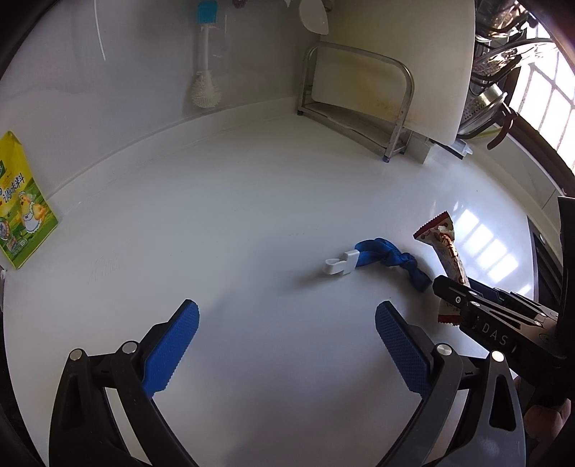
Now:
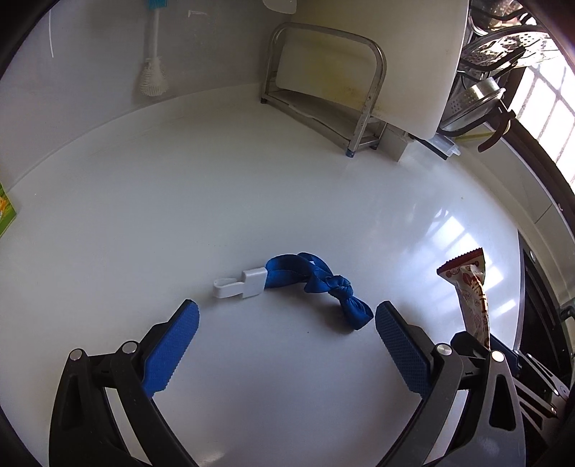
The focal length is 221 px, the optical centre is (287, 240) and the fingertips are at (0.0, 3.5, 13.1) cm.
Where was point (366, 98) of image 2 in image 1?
[399, 112]
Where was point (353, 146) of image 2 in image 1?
[389, 153]
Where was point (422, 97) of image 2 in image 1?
[441, 108]
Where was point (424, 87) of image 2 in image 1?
[444, 102]
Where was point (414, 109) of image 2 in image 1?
[435, 119]
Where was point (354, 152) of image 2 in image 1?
[389, 157]
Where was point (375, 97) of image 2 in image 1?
[406, 111]
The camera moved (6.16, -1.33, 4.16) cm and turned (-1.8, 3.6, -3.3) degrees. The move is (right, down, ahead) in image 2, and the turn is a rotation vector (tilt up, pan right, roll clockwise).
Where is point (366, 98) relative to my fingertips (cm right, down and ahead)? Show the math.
In image 1: (399, 112)
Lens distortion: too large to triangulate
Depth: about 21.9 cm
Right of the camera: about 9.7 cm
Down from the camera: about -17.5 cm
From the fingertips = (right, down, depth) - fingertips = (9.7, -17.5, 21.9) - (0.0, 3.5, 13.1) = (9.7, -21.0, 8.8) cm
Would closing now pinch that exact spot? no
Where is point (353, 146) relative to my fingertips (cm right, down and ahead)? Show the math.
In image 1: (389, 153)
Lens distortion: too large to triangulate
Depth: about 27.1 cm
Right of the camera: about 9.0 cm
Down from the camera: about -12.7 cm
From the fingertips = (right, down, depth) - fingertips = (9.0, -12.7, 27.1) - (0.0, 3.5, 13.1) = (9.0, -16.2, 14.0) cm
Would closing now pinch that exact spot? no
